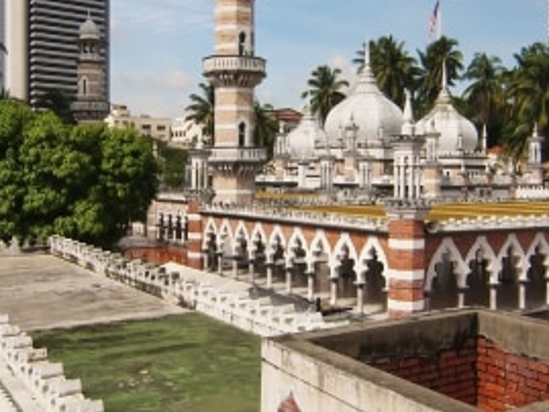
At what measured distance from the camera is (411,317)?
7557 millimetres

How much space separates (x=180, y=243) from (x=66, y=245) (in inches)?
1107

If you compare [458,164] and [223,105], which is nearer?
[223,105]

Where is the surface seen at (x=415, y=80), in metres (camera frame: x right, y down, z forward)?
(13.74, -12.25, 76.95)

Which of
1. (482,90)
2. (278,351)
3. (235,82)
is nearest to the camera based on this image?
(278,351)

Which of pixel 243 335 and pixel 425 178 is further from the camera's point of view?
pixel 425 178

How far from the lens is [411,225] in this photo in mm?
25657

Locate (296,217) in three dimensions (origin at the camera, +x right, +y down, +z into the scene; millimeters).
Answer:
(949, 451, 32315)

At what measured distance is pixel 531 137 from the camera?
5415cm

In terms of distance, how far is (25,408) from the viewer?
11.0m

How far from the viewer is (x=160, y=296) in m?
18.7

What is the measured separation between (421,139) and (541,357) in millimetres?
33738

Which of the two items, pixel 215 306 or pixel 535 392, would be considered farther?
pixel 215 306

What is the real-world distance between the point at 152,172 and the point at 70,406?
25.7 meters

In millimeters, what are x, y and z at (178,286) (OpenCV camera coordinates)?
(-2043, 1761, 17931)

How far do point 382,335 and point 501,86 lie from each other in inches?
2609

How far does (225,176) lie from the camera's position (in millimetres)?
41232

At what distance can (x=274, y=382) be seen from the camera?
672 centimetres

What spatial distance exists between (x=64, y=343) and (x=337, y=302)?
1758 cm

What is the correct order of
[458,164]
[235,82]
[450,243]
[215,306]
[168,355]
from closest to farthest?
[168,355] → [215,306] → [450,243] → [235,82] → [458,164]

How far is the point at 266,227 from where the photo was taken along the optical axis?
116 feet

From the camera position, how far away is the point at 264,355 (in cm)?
696

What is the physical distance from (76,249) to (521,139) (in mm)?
40586
